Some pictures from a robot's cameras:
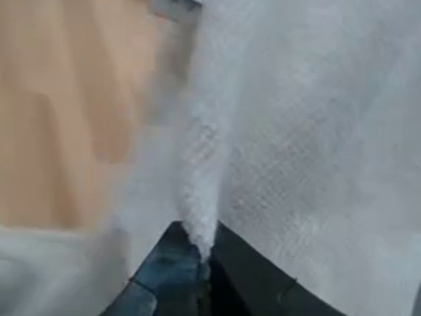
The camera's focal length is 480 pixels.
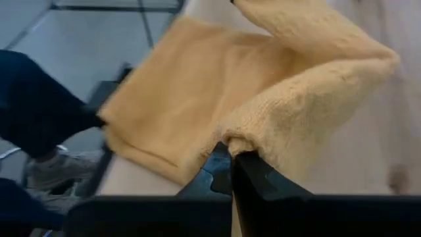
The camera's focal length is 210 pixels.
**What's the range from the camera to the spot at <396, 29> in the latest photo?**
I'd say 29 cm.

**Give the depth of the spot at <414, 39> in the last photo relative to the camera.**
The camera is 28 cm from the spot at <414, 39> in the last photo.

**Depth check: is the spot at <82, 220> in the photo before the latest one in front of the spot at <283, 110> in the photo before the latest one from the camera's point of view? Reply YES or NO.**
NO

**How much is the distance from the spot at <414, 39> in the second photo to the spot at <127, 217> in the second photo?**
39 cm or so.

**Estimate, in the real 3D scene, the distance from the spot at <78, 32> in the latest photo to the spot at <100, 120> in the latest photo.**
Roughly 185 cm.

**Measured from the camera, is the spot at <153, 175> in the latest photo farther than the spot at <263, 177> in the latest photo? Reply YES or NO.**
YES

